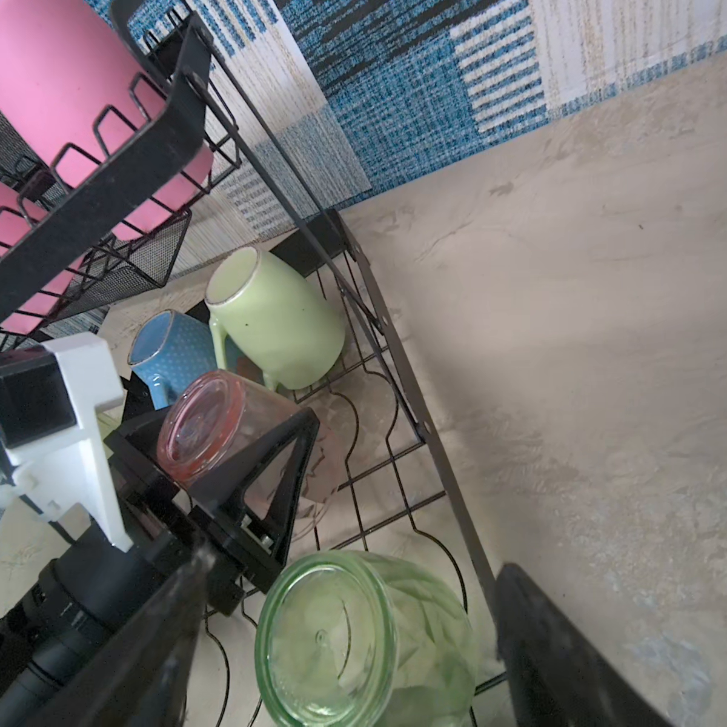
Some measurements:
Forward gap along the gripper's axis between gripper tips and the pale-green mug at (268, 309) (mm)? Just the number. 234
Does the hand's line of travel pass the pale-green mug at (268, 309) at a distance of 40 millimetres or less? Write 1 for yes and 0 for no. 0
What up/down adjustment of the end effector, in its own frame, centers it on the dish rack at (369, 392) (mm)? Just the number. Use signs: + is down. 90
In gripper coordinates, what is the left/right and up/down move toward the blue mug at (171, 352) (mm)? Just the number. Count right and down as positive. -145, 53
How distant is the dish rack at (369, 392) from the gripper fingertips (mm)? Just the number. 255
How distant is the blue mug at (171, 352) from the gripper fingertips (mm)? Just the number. 279
